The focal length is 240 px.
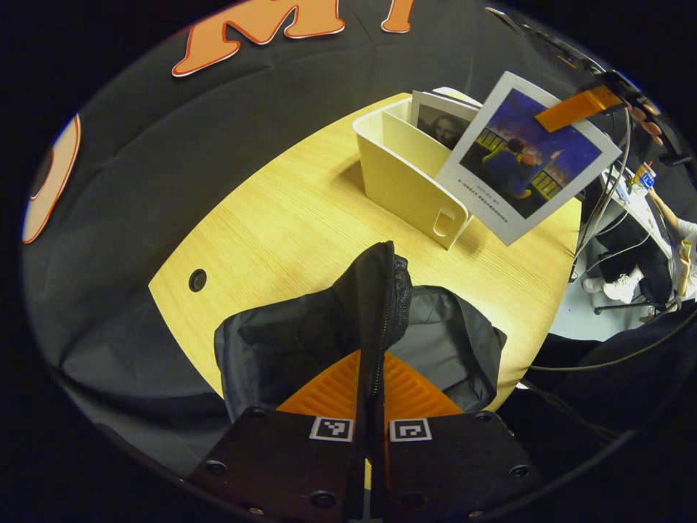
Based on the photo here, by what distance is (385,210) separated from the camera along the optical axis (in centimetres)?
45.1

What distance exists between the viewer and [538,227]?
0.394 metres

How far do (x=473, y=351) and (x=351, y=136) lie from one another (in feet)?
2.081

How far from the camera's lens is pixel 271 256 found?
17.29 inches

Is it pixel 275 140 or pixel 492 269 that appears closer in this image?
pixel 492 269

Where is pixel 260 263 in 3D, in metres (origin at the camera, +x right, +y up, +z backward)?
(-0.175, -0.003, -0.437)

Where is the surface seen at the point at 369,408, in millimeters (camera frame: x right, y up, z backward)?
(8, -70, -80)

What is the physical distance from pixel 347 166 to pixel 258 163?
0.232 m

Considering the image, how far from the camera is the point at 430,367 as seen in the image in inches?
11.68

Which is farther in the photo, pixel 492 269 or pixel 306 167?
pixel 306 167

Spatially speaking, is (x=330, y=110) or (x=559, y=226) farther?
(x=330, y=110)

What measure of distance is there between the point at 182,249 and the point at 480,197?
63.7 cm

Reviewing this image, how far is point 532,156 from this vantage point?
0.164 meters

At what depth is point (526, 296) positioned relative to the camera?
13.47 inches

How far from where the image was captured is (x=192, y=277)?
1.471 ft

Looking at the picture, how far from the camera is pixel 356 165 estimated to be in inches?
20.12

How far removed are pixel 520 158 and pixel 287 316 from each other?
1.299 feet
